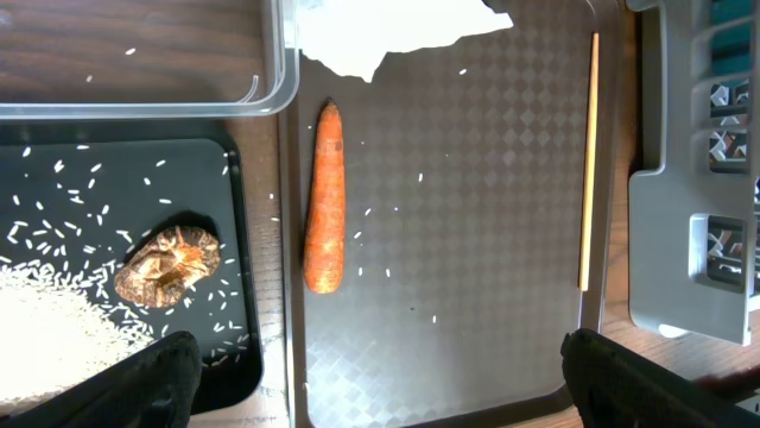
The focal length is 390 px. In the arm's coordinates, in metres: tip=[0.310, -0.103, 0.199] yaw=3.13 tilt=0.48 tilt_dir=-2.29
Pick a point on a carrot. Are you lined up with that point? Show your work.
Carrot: at (325, 230)
Going straight down, the gripper lands at: (296, 233)
Error right in the picture ≈ 0.019 m
Error up in the picture ≈ 0.005 m
Picture right, in the arm's axes = (cos(yaw), sin(yaw)) = (cos(3.13), sin(3.13)) = (-1.000, 0.012)
Picture up, in the arm's axes = (-sin(yaw), cos(yaw)) = (-0.012, -1.000)
Move = error right · picture right + error up · picture up = 0.019 · (-1.000, 0.012) + 0.005 · (-0.012, -1.000) = (-0.019, -0.005) m
New position = tip + move = (0.310, -0.103) + (-0.019, -0.005) = (0.291, -0.108) m
Length of the move = √((-0.019)² + (-0.005)²) = 0.01965 m
Lined up (within 0.02 m)? 0.01965 < 0.02, so yes
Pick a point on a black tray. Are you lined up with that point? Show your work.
Black tray: at (131, 144)
Going straight down, the gripper lands at: (296, 233)
Error right in the picture ≈ -0.105 m
Error up in the picture ≈ 0.063 m
Picture right, in the arm's axes = (cos(yaw), sin(yaw)) = (cos(3.13), sin(3.13)) = (-1.000, 0.012)
Picture up, in the arm's axes = (-sin(yaw), cos(yaw)) = (-0.012, -1.000)
Move = error right · picture right + error up · picture up = -0.105 · (-1.000, 0.012) + 0.063 · (-0.012, -1.000) = (0.104, -0.064) m
New position = tip + move = (0.310, -0.103) + (0.104, -0.064) = (0.414, -0.167) m
Length of the move = √(0.104² + (-0.064)²) = 0.122 m
Lined up (within 0.02 m)? 0.122 ≥ 0.02, so no
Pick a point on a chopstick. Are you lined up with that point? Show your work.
Chopstick: at (595, 41)
Going straight down, the gripper lands at: (296, 233)
Error right in the picture ≈ 0.270 m
Error up in the picture ≈ 0.170 m
Picture right, in the arm's axes = (cos(yaw), sin(yaw)) = (cos(3.13), sin(3.13)) = (-1.000, 0.012)
Picture up, in the arm's axes = (-sin(yaw), cos(yaw)) = (-0.012, -1.000)
Move = error right · picture right + error up · picture up = 0.270 · (-1.000, 0.012) + 0.170 · (-0.012, -1.000) = (-0.272, -0.167) m
New position = tip + move = (0.310, -0.103) + (-0.272, -0.167) = (0.038, -0.270) m
Length of the move = √((-0.272)² + (-0.167)²) = 0.319 m
Lined up (within 0.02 m)? 0.319 ≥ 0.02, so no
